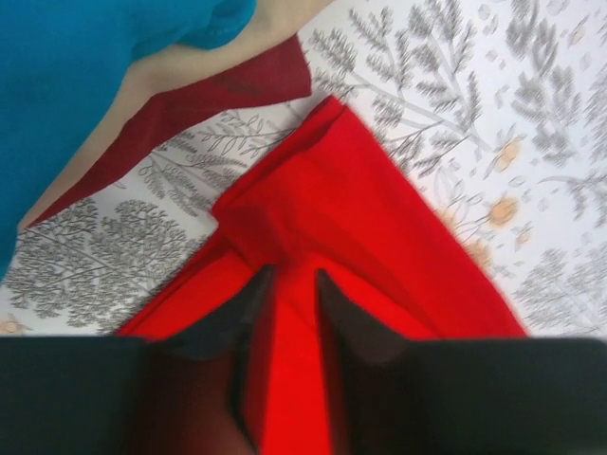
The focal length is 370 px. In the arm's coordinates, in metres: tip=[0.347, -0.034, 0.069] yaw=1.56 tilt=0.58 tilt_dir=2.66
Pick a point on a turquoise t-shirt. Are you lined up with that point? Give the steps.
Turquoise t-shirt: at (86, 77)
Spot straight below the gripper: (266, 232)
Gap right in the image ≈ -0.056 m
Gap up in the image ≈ 0.072 m
Image right, in the arm's axes = (cos(yaw), sin(yaw)) = (cos(1.56), sin(1.56)) = (0.011, 1.000)
Image up, in the arm's axes = (-sin(yaw), cos(yaw)) = (-1.000, 0.011)
Move = gap right * image right + gap up * image up = -0.056 * (0.011, 1.000) + 0.072 * (-1.000, 0.011) = (-0.073, -0.055) m
New position = tip + move = (0.347, -0.034) + (-0.073, -0.055) = (0.274, -0.089) m
Distance to move = sqrt((-0.073)^2 + (-0.055)^2) = 0.091 m
Lined up (within 0.02 m)? 0.091 >= 0.02, so no
